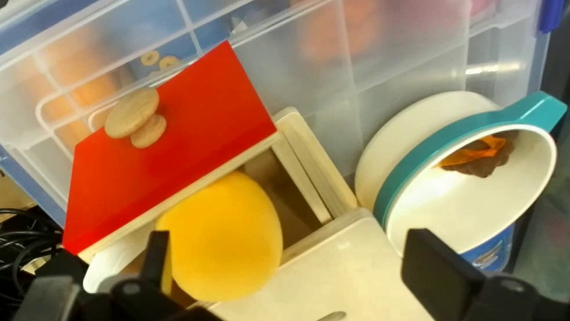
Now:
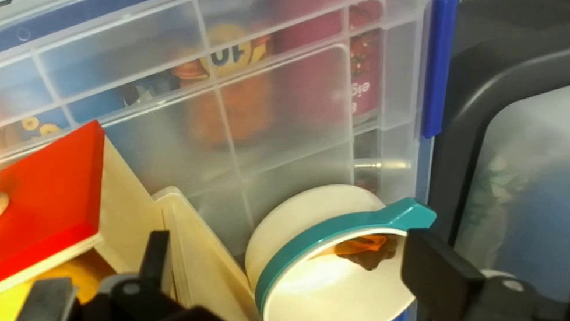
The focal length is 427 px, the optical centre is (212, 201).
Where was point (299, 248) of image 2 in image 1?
[424, 154]
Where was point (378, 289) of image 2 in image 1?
[490, 199]
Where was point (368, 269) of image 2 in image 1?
[483, 176]
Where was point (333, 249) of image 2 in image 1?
[446, 159]
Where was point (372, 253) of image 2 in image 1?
[487, 159]
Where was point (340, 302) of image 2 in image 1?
[449, 215]
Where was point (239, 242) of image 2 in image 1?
[349, 162]
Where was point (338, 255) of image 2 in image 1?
[445, 167]
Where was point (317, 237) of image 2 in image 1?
[440, 143]
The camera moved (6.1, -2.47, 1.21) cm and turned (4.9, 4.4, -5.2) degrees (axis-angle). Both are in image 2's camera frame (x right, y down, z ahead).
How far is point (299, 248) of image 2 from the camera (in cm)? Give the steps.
Match in image 1: (424, 154)
Lens distortion: small
Corrected for the turn = (424, 154) rotated by (-4.9, -4.4, 5.2) degrees = (385, 209)
Parallax in x = 385 − 299 = 86 px
Pixels from centre = 385 − 212 = 173 px
Depth = (focal length × move right − pixels from centre × move ahead) ÷ parallax = (427 × 6.1 − 173 × 1.21) ÷ 86 = (2604.7 − 209.33) ÷ 86 = 2395.37 ÷ 86 = 27.9 cm
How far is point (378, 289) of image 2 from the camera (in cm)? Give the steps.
Match in image 1: (490, 199)
Lens distortion: small
Corrected for the turn = (490, 199) rotated by (-4.9, -4.4, 5.2) degrees = (444, 258)
Parallax in x = 444 − 378 = 66 px
Pixels from centre = 444 − 212 = 232 px
Depth = (focal length × move right − pixels from centre × move ahead) ÷ parallax = (427 × 6.1 − 232 × 1.21) ÷ 66 = (2604.7 − 280.72) ÷ 66 = 2323.98 ÷ 66 = 35.2 cm
